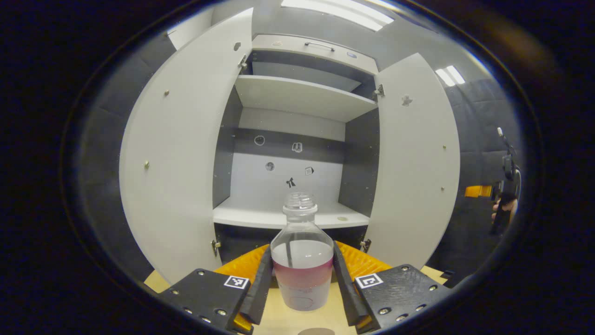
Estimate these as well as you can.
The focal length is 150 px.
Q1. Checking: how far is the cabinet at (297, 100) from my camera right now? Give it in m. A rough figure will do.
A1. 0.50 m from the camera.

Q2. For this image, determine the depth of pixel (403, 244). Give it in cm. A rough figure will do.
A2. About 26 cm from the camera.

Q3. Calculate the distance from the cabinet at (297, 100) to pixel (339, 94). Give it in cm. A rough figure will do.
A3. My estimate is 16 cm.

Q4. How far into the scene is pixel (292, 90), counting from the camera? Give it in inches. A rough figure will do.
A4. About 17 in from the camera.

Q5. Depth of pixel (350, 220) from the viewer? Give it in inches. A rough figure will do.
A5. Close to 17 in.

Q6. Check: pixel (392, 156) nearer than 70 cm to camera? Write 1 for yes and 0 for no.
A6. 1

